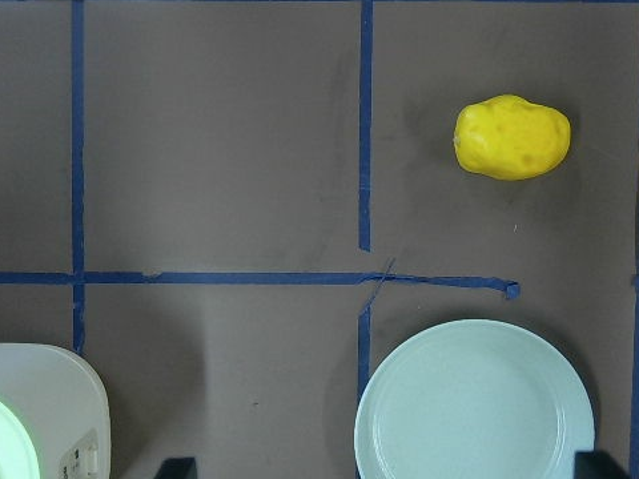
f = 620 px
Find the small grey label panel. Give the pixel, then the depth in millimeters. (81, 463), 459 mm
